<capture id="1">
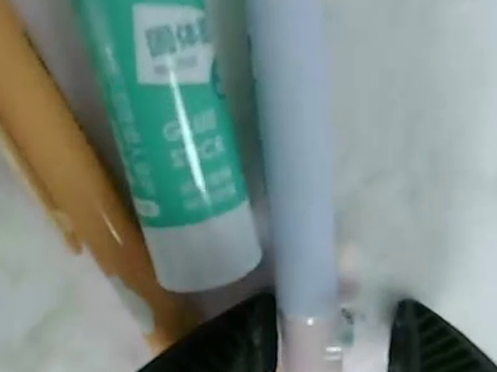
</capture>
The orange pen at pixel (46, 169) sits 10.8 cm from the camera.
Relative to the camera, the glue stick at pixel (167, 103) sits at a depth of 9.5 cm.
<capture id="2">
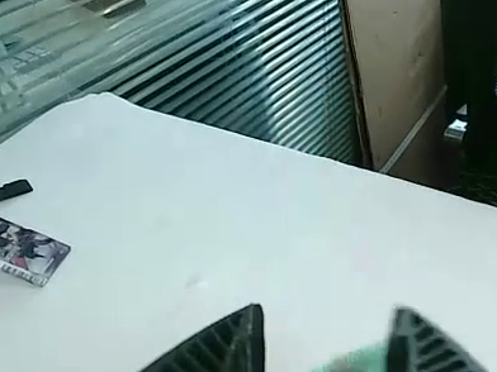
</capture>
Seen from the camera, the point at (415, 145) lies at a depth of 148.4 cm.
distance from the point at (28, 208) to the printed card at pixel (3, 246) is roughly 7.4 cm
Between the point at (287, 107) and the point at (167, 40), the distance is 32.4 cm.
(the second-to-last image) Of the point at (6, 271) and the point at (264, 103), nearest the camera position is the point at (264, 103).
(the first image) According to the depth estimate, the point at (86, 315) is 12.8 cm from the camera.
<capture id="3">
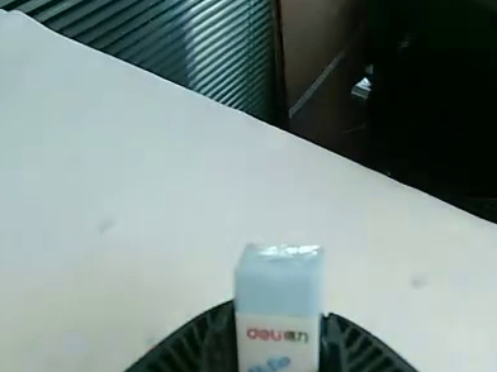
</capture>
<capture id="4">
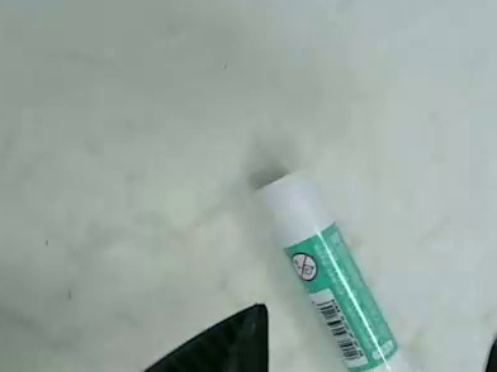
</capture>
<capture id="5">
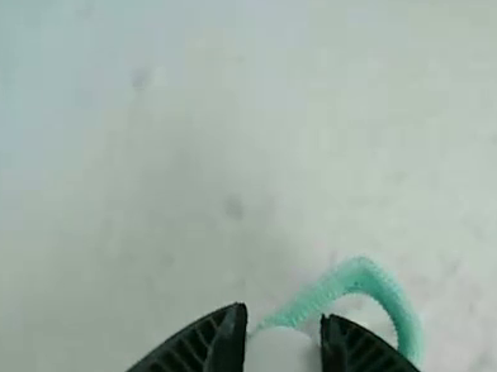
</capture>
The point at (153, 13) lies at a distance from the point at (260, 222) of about 18.1 cm.
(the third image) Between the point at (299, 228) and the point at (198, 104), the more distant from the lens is the point at (198, 104).
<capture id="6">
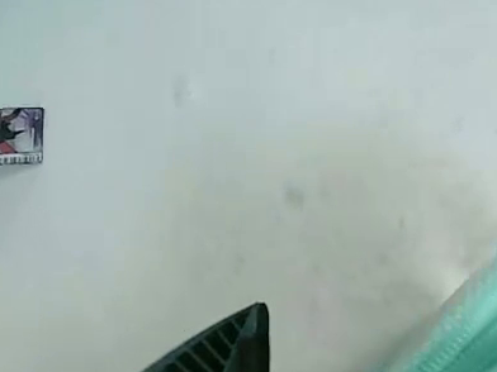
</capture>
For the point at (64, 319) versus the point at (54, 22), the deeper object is the point at (54, 22).
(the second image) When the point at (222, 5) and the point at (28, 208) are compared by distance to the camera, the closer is the point at (28, 208).
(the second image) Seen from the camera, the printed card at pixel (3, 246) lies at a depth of 51.7 cm.
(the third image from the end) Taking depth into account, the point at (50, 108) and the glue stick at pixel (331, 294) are 11.6 cm apart.
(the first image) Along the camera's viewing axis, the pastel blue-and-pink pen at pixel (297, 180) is 10.8 cm out.
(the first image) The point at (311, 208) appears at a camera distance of 11.0 cm.
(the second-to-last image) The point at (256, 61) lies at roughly 40.1 cm from the camera.
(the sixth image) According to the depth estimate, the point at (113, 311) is 39.5 cm from the camera.
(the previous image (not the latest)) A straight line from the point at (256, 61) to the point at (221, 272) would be 14.9 cm long.
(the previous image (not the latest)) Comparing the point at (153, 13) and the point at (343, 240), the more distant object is the point at (153, 13).
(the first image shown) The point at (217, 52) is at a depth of 11.3 cm.
